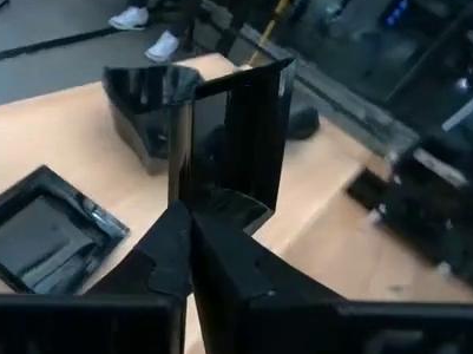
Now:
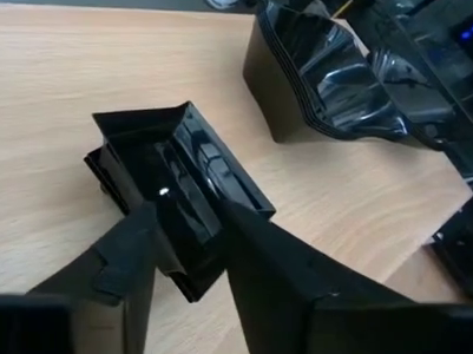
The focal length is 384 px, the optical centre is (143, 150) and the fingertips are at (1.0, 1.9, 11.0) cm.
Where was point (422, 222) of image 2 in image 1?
[312, 201]
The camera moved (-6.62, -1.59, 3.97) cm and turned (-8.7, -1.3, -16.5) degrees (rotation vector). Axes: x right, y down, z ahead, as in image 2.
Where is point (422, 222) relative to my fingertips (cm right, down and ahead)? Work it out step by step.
Match in image 1: (312, 201)
Lens distortion: small
Without the rotation = (312, 201) rotated by (8.7, 1.3, 16.5) degrees = (306, 190)
Shift in x = 306 − 422 = -116 px
Pixels from centre = 306 − 143 = 163 px
Depth = (focal length × move right − pixels from centre × move ahead) / shift = (384 × (-6.62) − 163 × 3.97) / (-116) = (-2542.08 − 647.11) / (-116) = -3189.19 / (-116) = 27.5 cm
Right of the camera ≈ 20.3 cm
Down from the camera ≈ 5.2 cm
Offset = (right, down, depth) − fingertips = (20.3, 5.2, 27.5) − (1.0, 1.9, 11.0) = (19.3, 3.3, 16.5) cm
Between the fingers? no
